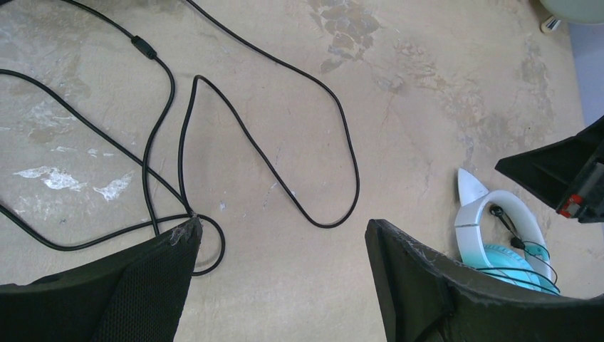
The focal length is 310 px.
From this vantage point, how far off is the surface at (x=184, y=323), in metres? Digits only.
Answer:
0.26
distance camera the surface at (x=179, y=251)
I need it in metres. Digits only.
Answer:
0.12
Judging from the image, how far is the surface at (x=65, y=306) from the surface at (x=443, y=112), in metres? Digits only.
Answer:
0.44
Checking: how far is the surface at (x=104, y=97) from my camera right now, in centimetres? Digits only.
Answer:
25
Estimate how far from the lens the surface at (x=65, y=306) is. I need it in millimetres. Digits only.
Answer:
65
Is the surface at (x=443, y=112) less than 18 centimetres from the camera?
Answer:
No.
